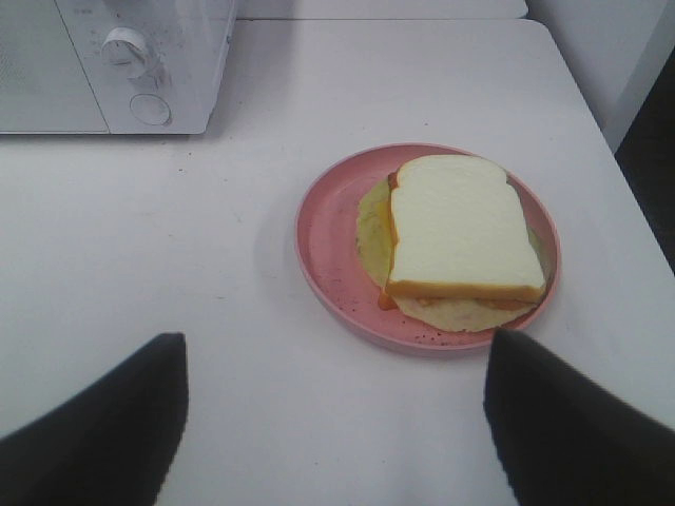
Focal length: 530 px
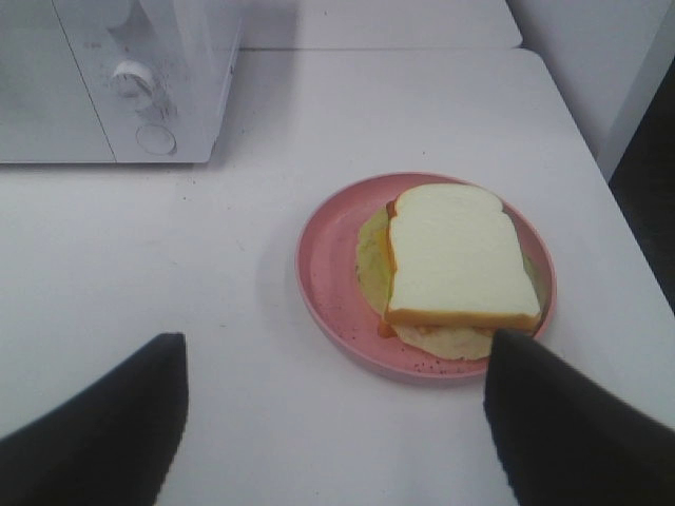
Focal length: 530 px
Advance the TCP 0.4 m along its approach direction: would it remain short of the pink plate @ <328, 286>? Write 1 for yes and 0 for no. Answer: 0
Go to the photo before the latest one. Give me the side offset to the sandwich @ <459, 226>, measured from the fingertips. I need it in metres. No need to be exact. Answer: 0.10 m right
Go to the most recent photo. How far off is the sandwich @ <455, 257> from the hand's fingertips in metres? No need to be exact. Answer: 0.29 m
